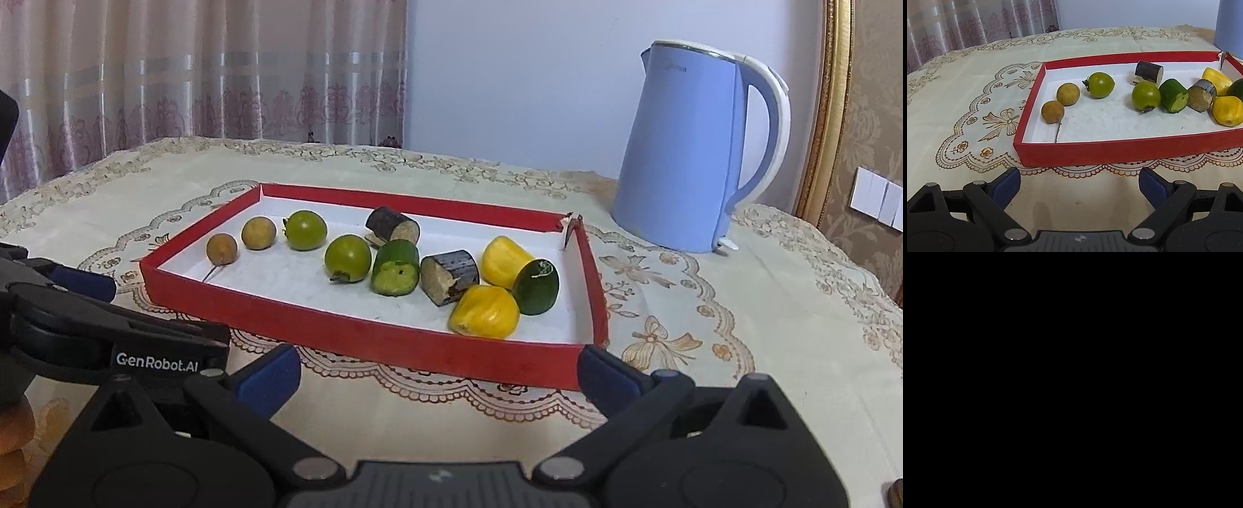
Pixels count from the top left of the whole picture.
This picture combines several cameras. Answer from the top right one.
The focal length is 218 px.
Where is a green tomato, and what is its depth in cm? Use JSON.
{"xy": [1100, 85], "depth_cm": 27.5}
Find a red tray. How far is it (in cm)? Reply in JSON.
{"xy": [1140, 150], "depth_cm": 18.8}
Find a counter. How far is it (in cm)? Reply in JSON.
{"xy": [937, 114], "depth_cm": 31.7}
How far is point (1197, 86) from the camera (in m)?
0.234
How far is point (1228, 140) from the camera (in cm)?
18.1
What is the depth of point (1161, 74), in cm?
29.3
